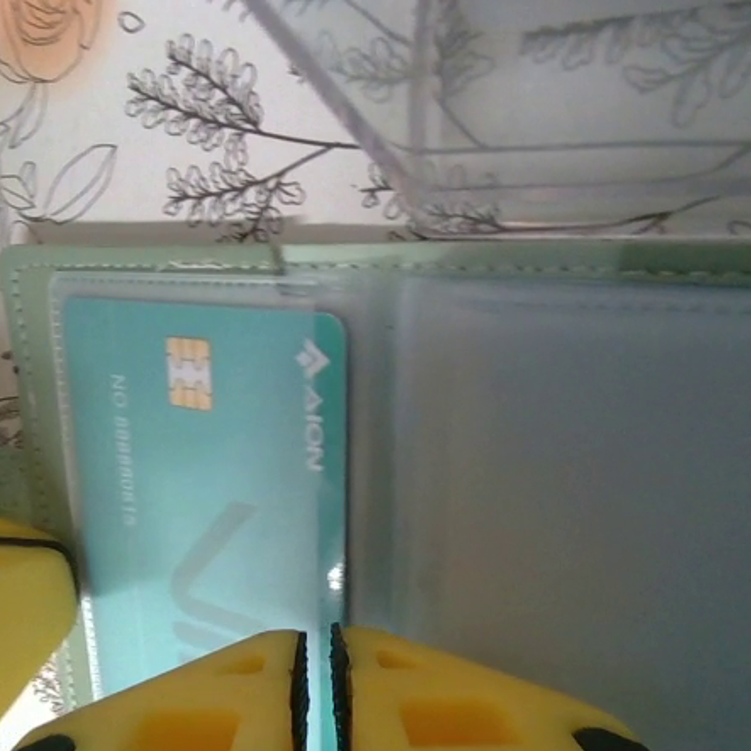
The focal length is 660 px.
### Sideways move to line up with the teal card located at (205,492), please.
Maybe 1.8 cm to the left.

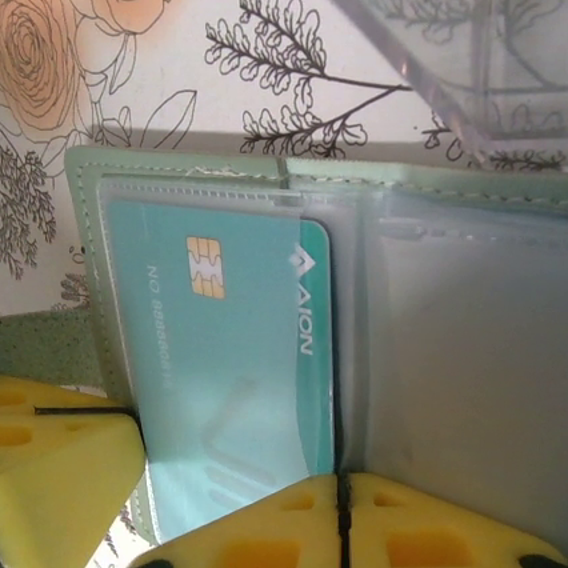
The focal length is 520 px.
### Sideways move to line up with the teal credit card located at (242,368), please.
Maybe 1.9 cm to the left.

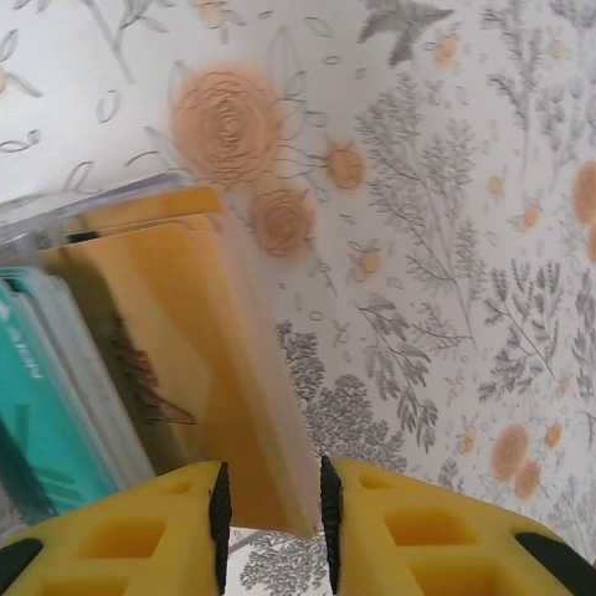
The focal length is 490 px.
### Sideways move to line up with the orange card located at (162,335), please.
Maybe 2.5 cm to the left.

